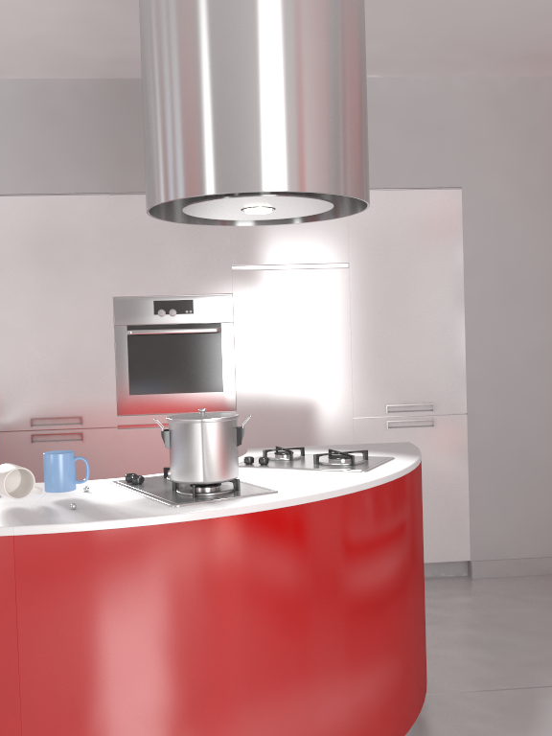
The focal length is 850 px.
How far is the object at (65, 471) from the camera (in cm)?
222.9
